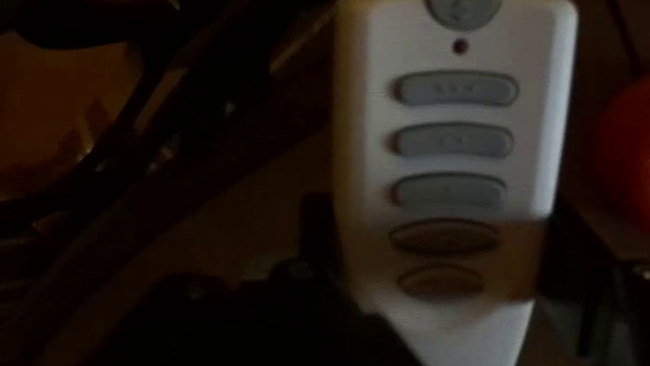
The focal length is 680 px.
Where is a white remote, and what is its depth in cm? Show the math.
Position in the image: (452, 50)
Endpoints: (334, 170), (554, 195)
Apparent size = √((554 − 334)² + (195 − 170)²) = 221 px
True size ≈ 4.9 cm
Distance = focal length × true size ÷ apparent size = 680 × 4.9 ÷ 221 = 15.1 cm
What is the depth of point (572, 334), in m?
0.140
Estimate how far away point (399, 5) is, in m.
0.138
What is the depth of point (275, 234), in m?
0.251
